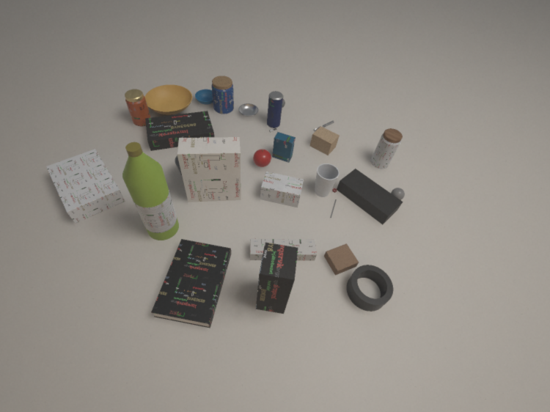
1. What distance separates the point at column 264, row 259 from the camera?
62.7 cm
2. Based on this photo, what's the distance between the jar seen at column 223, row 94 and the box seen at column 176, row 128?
22.3 cm
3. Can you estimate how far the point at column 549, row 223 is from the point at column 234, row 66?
138.8 cm
